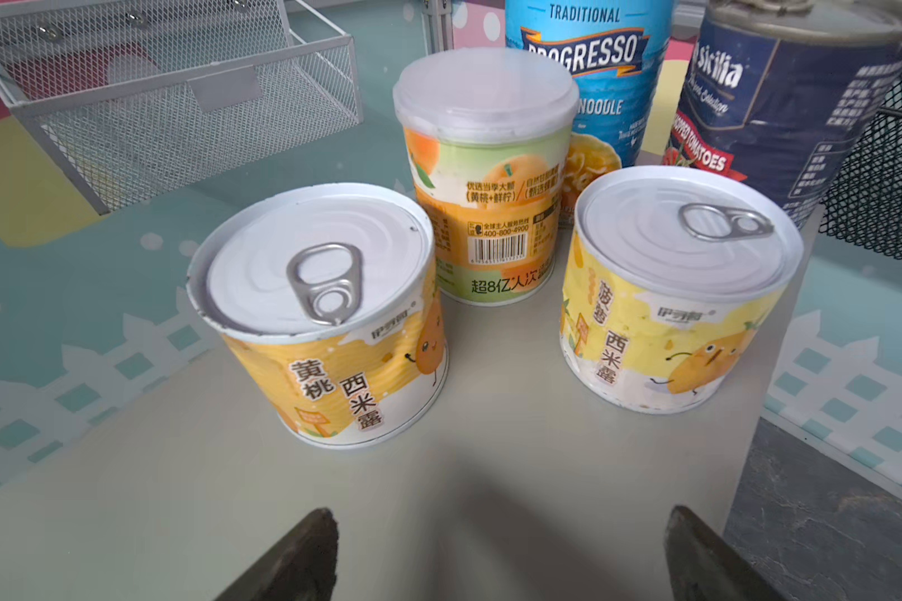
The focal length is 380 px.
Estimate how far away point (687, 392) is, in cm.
14.5
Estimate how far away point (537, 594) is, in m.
0.115
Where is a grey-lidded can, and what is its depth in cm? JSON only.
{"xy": [794, 71], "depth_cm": 13.0}
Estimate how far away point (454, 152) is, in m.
0.139
